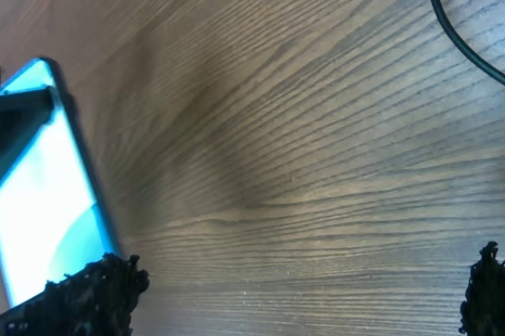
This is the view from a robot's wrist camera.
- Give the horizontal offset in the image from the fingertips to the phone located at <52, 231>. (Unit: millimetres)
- 138 millimetres left
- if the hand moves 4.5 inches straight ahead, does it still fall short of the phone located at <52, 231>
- nope
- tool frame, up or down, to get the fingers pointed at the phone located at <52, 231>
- down
